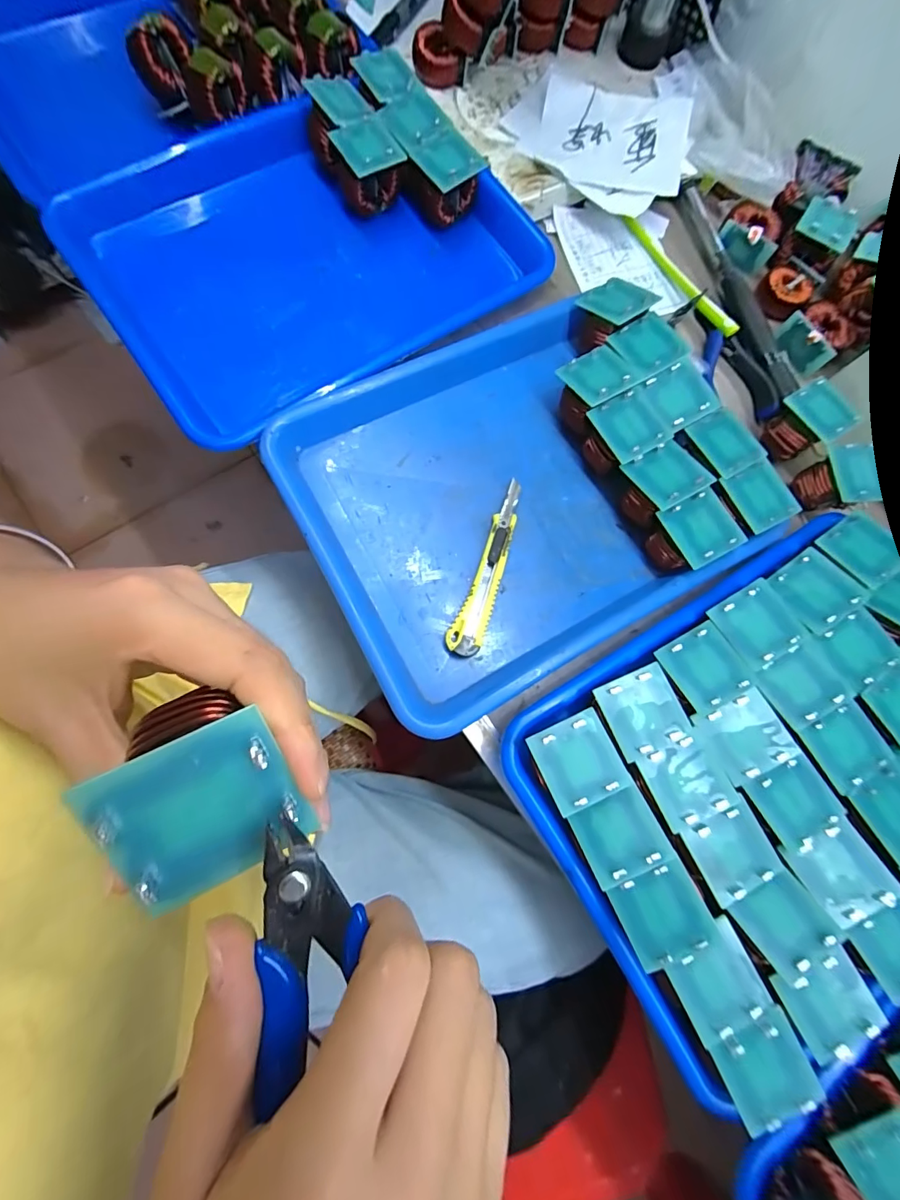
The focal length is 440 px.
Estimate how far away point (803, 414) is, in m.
0.326
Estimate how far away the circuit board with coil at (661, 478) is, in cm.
32.6
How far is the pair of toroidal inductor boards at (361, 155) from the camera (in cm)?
36.5
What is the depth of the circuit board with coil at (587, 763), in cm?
25.6
